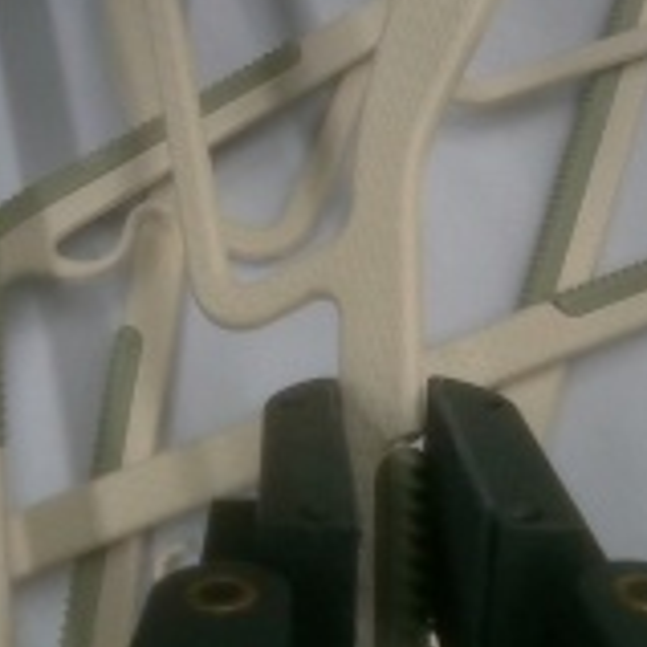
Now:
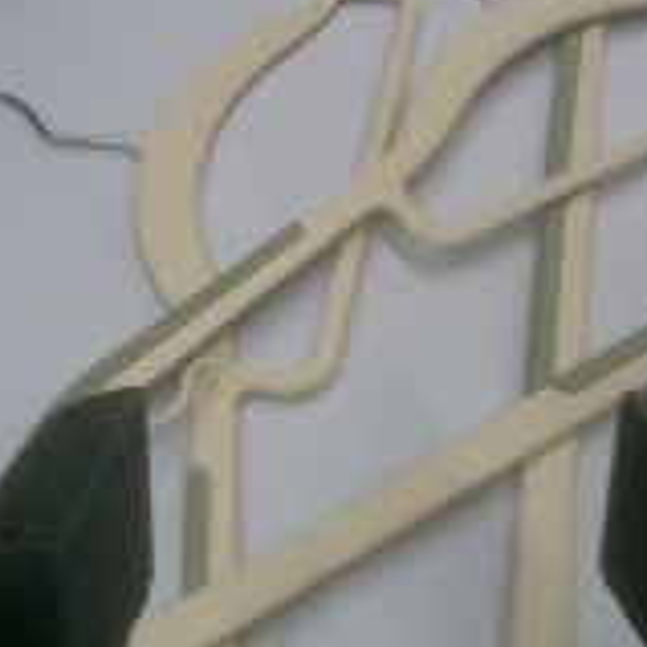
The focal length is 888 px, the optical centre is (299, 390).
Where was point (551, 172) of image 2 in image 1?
[612, 28]
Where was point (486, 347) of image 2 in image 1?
[487, 237]
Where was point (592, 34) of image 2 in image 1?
out of view
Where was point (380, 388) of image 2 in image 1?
hidden
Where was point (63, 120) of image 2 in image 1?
out of view
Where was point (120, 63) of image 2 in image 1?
out of view
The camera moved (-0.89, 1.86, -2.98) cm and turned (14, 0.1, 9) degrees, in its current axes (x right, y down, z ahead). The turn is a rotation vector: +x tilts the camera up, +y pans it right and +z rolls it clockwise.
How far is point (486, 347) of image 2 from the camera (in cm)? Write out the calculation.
Match in image 1: (487, 237)
Lens distortion: small
Without the rotation = (487, 237) rotated by (-14, -0.1, -9) degrees = (474, 428)
Disparity in y = 428 − 347 = 81 px
Pixels from centre = 428 − 390 = 38 px
Depth = (focal length × move down − pixels from centre × move ahead) ÷ disparity = (888 × 1.86 − 38 × (-2.98)) ÷ 81 = (1651.68 − (-113.24)) ÷ 81 = 1764.92 ÷ 81 = 21.8 cm
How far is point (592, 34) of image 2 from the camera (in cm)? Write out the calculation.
Match in image 1: out of view, so can't triangulate
Depth by eye ≈ 26.7 cm
